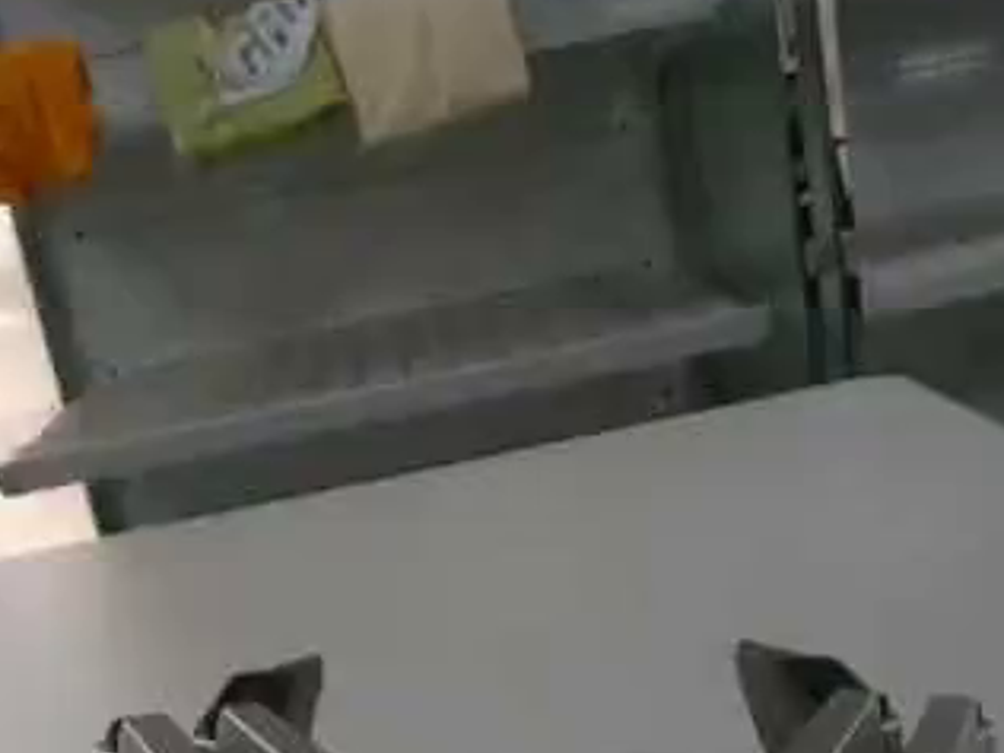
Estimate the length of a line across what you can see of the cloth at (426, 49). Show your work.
True size ≈ 18.7 cm
Edge pixels: (344, 70), (517, 27)
Size in pixels = sqrt((517 - 344)^2 + (70 - 27)^2) = 178 px
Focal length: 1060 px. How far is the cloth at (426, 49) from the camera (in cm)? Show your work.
Depth = focal length * true size / size in pixels = 1060 * 18.7 / 178 = 111.4 cm
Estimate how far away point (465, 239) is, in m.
1.53
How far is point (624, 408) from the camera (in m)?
1.58
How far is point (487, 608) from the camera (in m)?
0.46
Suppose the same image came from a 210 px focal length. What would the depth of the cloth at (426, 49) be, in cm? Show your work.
Depth = focal length * true size / size in pixels = 210 * 18.7 / 178 = 22.1 cm
